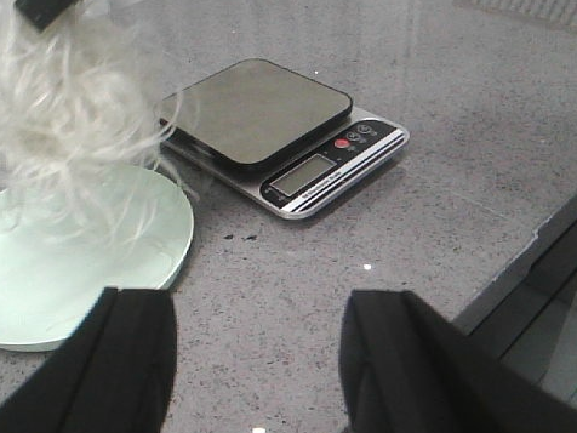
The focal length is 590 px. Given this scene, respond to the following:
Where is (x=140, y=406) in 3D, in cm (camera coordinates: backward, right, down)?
(-8.4, -2.1, 2.6)

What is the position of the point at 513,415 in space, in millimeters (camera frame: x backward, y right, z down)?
(-76, 28, 24)

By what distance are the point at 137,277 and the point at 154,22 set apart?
0.47 metres

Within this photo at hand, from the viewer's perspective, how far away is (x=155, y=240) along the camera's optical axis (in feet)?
1.44

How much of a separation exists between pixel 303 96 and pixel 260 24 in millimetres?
256

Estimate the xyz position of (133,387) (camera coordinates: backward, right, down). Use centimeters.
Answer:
(-8.6, -2.2, 2.5)

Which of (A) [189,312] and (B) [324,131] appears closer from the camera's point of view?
(A) [189,312]

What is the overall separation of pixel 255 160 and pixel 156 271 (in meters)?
0.11

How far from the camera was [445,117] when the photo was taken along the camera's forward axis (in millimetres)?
553

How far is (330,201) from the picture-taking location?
47.0 cm

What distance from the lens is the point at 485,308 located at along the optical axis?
1.348ft

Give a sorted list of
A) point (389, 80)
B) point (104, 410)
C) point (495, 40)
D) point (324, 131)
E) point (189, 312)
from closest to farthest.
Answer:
point (104, 410)
point (189, 312)
point (324, 131)
point (389, 80)
point (495, 40)

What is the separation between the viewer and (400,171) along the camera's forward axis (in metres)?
0.49

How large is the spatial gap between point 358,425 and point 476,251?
1.120 ft

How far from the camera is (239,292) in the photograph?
404 millimetres

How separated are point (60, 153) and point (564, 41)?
0.55m

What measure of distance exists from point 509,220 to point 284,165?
0.17 metres

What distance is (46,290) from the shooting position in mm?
410

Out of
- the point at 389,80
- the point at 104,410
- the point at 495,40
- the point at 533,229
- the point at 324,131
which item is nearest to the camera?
the point at 104,410

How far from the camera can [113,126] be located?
0.35 meters

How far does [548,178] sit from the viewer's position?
47.8 centimetres

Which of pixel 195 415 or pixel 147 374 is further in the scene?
pixel 195 415

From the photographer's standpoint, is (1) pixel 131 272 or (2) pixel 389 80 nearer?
(1) pixel 131 272
